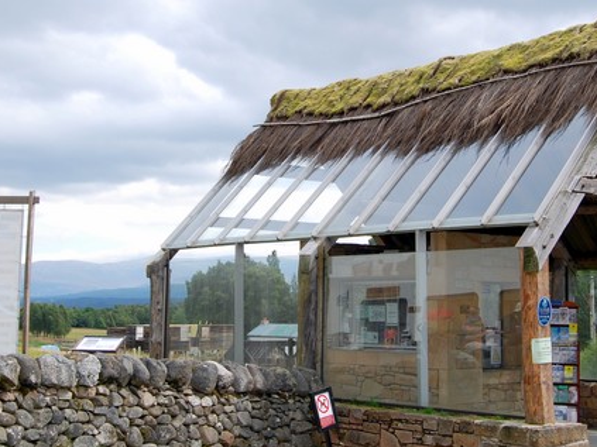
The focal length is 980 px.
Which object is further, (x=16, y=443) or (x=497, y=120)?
(x=497, y=120)

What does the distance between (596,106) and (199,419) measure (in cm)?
573

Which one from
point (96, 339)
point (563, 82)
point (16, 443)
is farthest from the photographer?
point (96, 339)

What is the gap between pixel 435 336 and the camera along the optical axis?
11.3 meters

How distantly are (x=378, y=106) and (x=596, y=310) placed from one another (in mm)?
4852

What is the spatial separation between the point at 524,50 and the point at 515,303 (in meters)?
3.87

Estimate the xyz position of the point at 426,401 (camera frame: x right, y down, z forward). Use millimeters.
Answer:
(1465, 2023, 11293)

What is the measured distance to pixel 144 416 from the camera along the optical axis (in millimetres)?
10970

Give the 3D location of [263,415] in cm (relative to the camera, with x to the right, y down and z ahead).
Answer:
(-43, 234, 1207)

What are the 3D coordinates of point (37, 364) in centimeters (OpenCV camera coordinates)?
(-265, 143, 1000)

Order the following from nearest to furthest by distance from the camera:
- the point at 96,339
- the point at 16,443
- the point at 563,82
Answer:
the point at 16,443 → the point at 563,82 → the point at 96,339

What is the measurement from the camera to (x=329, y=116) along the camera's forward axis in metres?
15.1

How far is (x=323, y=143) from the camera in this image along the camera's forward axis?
573 inches

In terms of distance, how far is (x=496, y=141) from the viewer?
1169 centimetres

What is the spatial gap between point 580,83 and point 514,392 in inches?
145

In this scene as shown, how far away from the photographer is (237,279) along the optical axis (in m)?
13.6

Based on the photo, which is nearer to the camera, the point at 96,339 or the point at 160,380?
the point at 160,380

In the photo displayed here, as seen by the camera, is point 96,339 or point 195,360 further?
point 96,339

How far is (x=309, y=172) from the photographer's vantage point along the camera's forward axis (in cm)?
1416

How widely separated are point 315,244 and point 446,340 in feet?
7.22

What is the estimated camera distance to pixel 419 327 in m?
11.4

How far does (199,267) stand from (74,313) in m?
34.5

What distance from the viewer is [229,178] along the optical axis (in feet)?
50.2
